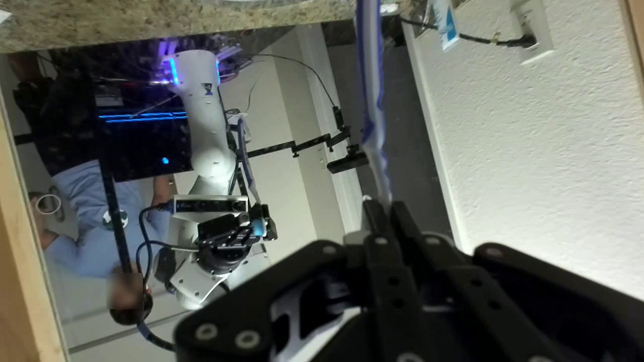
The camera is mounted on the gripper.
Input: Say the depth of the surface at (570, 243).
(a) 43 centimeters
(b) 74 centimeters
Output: b
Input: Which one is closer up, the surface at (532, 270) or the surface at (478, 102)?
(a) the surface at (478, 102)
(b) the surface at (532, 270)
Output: b
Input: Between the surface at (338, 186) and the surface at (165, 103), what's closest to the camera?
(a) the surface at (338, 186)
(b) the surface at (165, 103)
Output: b
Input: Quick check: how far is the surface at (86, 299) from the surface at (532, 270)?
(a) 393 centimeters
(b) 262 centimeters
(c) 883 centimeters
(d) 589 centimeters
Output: b
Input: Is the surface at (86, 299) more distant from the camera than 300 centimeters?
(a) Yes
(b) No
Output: b
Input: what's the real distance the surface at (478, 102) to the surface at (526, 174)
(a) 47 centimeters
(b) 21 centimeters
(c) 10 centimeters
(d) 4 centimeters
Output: b
